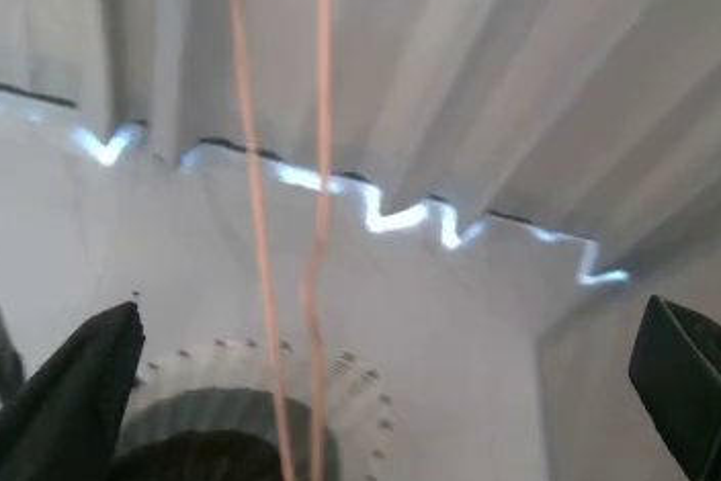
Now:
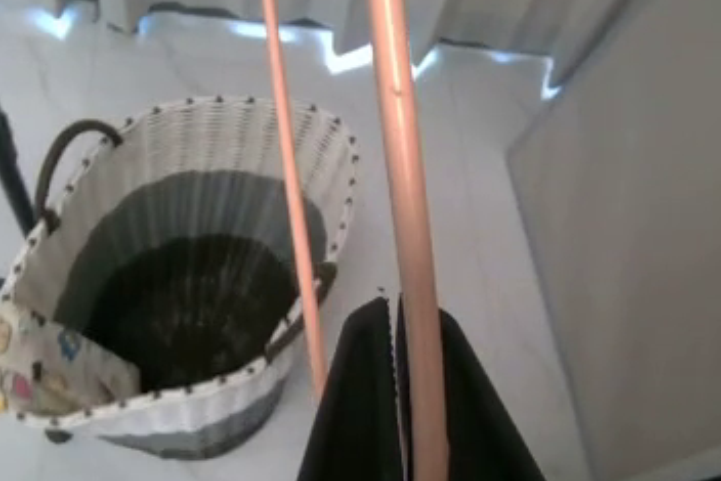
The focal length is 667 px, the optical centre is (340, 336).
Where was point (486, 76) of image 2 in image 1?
[527, 254]
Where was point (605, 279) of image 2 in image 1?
out of view
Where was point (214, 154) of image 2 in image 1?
[237, 378]
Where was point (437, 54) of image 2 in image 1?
[483, 224]
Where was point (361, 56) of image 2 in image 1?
[406, 217]
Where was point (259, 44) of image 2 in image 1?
[303, 193]
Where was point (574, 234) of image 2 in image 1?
[596, 458]
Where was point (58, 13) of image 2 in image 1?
[106, 137]
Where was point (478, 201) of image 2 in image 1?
[501, 393]
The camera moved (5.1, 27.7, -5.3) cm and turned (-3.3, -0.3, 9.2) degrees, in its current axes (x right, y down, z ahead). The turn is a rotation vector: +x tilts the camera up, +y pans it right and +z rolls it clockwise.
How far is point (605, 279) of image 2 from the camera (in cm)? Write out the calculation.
Match in image 1: out of view, so can't triangulate
Estimated depth ≈ 121.2 cm
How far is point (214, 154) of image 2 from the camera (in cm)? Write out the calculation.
Match in image 1: (237, 378)
Lens distortion: small
Without the rotation = (237, 378) rotated by (3.3, 0.3, -9.2) degrees = (246, 355)
Parallax in y = 355 − 154 = 201 px
Pixels from centre = 355 − 336 = 19 px
Depth = (focal length × move down − pixels from centre × move ahead) ÷ parallax = (667 × 27.7 − 19 × (-5.3)) ÷ 201 = (18475.9 − (-100.7)) ÷ 201 = 18576.6 ÷ 201 = 92.4 cm
